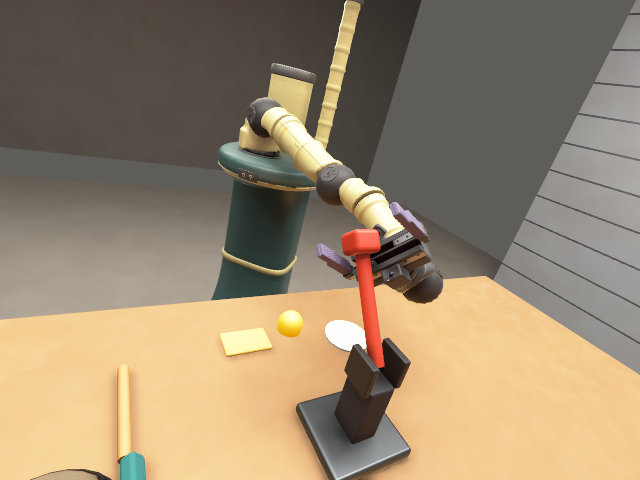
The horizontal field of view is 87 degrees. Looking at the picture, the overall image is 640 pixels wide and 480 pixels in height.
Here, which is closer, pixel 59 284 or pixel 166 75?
pixel 59 284

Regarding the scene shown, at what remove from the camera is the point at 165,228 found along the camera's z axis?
2.721m

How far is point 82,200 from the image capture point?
111.12 inches

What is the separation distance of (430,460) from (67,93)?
4505 mm

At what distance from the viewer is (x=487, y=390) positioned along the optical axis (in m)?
0.695

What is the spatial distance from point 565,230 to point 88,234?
3445 mm

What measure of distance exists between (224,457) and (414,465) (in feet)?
0.914

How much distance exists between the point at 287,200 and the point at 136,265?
58.70 inches

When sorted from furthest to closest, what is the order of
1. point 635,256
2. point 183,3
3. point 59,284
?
point 183,3
point 635,256
point 59,284

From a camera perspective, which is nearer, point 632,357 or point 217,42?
point 632,357

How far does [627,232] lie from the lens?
2207 millimetres

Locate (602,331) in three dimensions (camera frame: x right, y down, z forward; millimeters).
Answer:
(1936, 627, 2321)

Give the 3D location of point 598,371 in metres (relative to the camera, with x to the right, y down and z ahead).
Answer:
(0.704, 0.332, 0.856)

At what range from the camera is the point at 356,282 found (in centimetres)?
265.9

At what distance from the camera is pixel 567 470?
0.564 m

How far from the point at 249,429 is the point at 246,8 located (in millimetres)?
4570

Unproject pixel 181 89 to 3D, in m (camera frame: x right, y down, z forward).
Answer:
(-1.626, -1.767, 3.977)

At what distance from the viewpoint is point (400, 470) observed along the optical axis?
0.495 meters

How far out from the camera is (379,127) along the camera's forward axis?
549.7 cm

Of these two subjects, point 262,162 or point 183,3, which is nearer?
point 262,162

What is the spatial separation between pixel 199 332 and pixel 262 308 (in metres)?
0.154

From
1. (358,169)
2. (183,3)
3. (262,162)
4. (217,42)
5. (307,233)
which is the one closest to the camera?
(262,162)

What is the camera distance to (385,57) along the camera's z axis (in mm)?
4985
